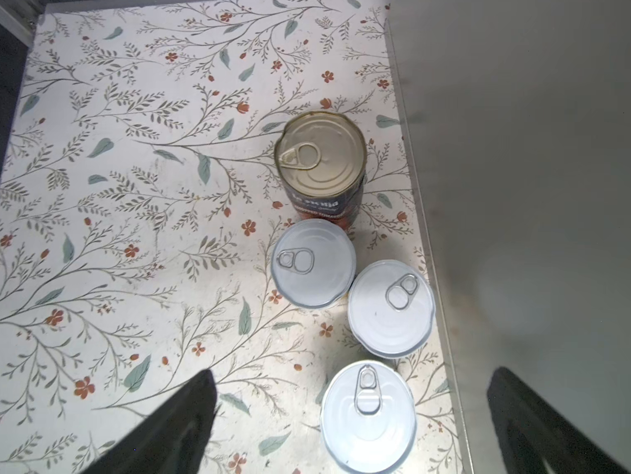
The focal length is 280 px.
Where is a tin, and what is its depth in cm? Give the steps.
Position in the image: (367, 416)
Endpoints: (320, 417), (416, 417)
Apparent span = 416 - 320 = 96 px
Physical span: about 7.4 cm
Distance from the camera = focal length * physical span / apparent span = 280 * 7.4 / 96 = 21.6 cm
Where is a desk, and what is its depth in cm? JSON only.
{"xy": [161, 250], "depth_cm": 30.7}
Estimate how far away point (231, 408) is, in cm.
26.7
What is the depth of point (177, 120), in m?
0.35
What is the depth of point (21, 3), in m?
0.40
